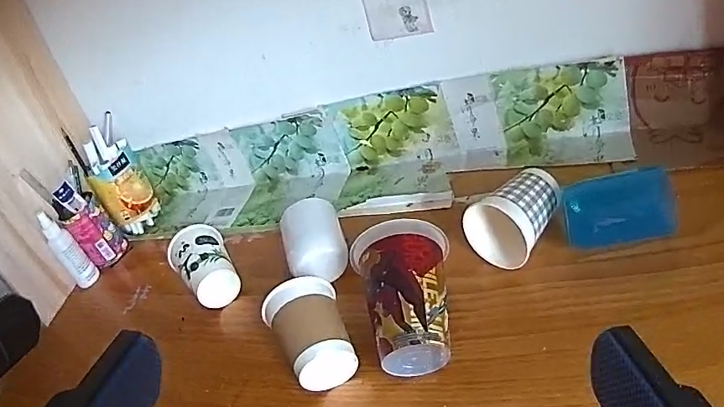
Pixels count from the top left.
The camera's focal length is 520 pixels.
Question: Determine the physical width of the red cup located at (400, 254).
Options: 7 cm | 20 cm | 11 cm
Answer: 7 cm

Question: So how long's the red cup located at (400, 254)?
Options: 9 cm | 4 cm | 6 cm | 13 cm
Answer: 13 cm

